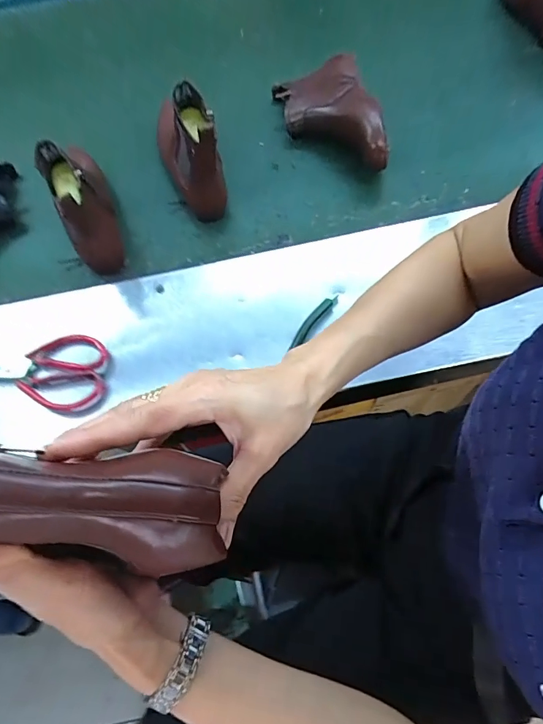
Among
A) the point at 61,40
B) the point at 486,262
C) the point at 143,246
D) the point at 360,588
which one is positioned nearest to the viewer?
the point at 486,262

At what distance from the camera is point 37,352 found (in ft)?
1.847

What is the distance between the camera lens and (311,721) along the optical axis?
9.15 inches

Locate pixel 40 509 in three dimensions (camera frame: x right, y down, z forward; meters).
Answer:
(-0.101, 0.065, 0.176)

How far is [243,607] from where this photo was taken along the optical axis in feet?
2.656

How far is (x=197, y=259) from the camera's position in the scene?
25.46 inches

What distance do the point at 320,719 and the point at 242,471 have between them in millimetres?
168

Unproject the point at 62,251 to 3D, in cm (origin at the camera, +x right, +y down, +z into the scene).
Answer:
(-31.9, -16.1, 67.0)

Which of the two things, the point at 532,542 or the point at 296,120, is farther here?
the point at 296,120

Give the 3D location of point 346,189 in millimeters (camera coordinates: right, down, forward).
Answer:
(120, -267, 701)

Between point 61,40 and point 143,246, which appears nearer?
point 143,246

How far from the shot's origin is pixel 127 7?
908 mm

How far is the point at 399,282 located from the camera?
0.334 metres

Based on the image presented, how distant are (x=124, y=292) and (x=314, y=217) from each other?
1.014 feet

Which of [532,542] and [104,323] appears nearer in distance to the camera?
[532,542]

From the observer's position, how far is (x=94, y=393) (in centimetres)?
54.1

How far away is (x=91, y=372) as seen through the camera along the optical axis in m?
0.548

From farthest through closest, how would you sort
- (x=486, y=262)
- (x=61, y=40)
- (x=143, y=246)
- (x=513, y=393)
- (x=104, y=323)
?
(x=61, y=40)
(x=143, y=246)
(x=104, y=323)
(x=486, y=262)
(x=513, y=393)

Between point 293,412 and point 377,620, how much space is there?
0.344 meters

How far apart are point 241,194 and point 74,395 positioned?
0.414m

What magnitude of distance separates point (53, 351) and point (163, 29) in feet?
2.491

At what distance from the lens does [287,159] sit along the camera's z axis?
75.7cm

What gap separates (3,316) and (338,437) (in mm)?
478
